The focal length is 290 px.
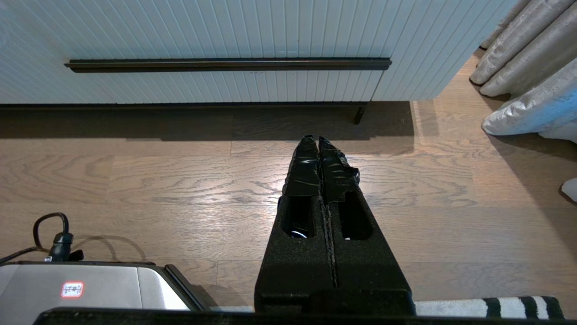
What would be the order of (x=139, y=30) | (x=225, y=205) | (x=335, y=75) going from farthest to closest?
1. (x=225, y=205)
2. (x=335, y=75)
3. (x=139, y=30)

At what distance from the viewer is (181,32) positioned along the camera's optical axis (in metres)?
0.471

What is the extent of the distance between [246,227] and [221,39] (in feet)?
1.386

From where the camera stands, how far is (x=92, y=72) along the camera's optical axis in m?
0.542

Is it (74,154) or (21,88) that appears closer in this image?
(21,88)

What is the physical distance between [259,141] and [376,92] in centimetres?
32.2

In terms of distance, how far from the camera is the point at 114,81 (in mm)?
598

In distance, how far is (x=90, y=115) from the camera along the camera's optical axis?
2.679 feet

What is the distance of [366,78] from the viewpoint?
580mm

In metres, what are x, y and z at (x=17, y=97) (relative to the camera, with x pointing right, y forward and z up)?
(-0.624, 0.656, 0.150)

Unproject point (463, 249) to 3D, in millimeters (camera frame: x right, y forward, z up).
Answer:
(399, 664, -199)

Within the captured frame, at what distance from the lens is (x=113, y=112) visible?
81.9 cm

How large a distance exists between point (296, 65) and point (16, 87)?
1.999 ft

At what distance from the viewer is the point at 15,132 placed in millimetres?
800

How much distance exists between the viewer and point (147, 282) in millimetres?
424

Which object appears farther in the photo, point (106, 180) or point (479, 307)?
point (106, 180)

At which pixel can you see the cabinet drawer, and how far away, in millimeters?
[225,45], 498 millimeters

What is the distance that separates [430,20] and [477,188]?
464 mm
